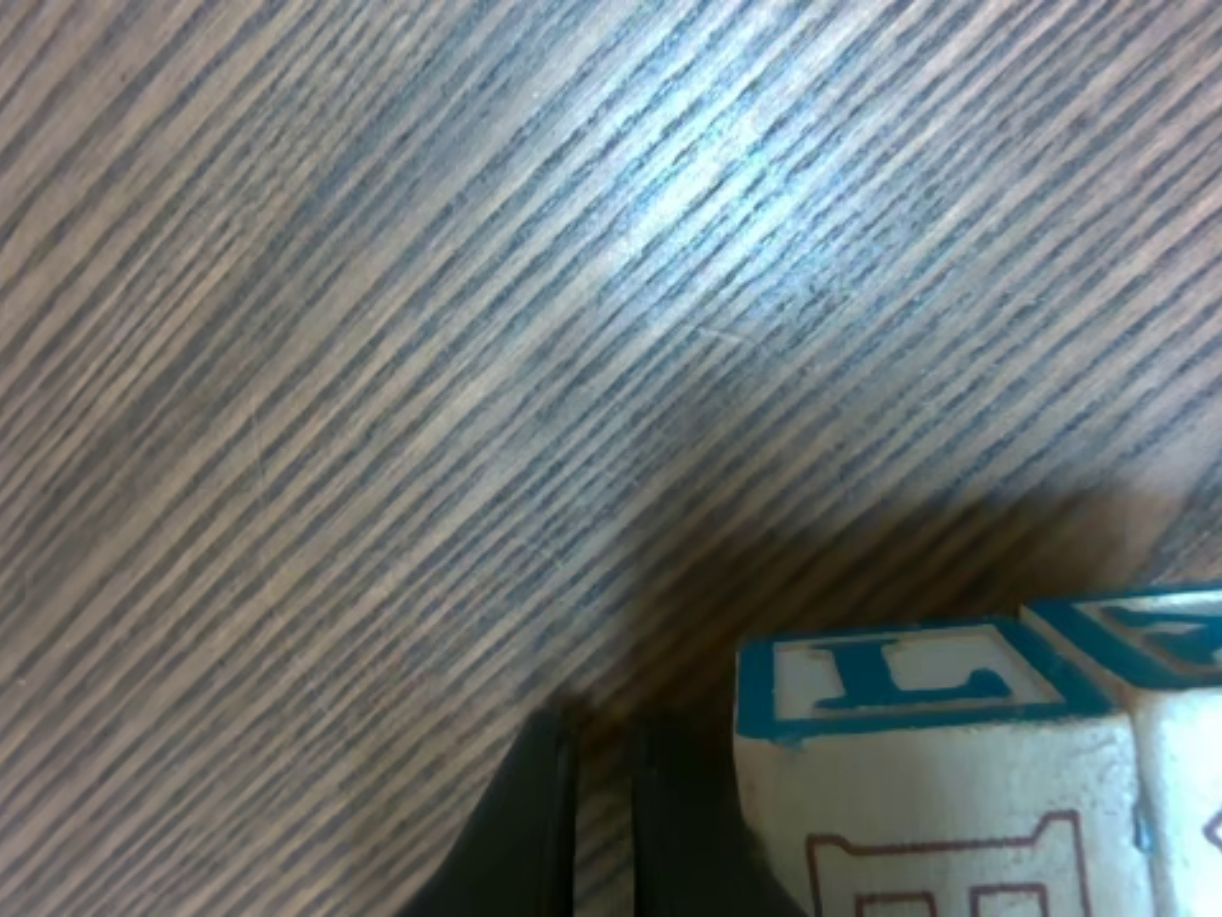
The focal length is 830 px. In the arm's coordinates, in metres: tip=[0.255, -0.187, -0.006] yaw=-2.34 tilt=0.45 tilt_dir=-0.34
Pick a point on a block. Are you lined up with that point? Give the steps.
Block: pixel (938, 778)
Going straight down, the gripper lands at: (596, 741)
Offset right in the image ≈ 0.033 m
Offset up in the image ≈ 0.009 m (measured in the arm's xy plane; from this camera angle, the point appears below the landing spot)
Image right, in the arm's axes = (cos(yaw), sin(yaw)) = (cos(-2.34), sin(-2.34)) = (-0.696, -0.718)
Image up, in the arm's axes = (-sin(yaw), cos(yaw)) = (0.718, -0.696)
Move = offset right × image right + offset up × image up = 0.033 × (-0.696, -0.718) + 0.009 × (0.718, -0.696) = (-0.017, -0.030) m
Target = tip + move = (0.255, -0.187) + (-0.017, -0.030) = (0.238, -0.217) m
Distance to move = √((-0.017)² + (-0.030)²) = 0.034 m
Lined up (within 0.02 m)? 0.034 ≥ 0.02, so no
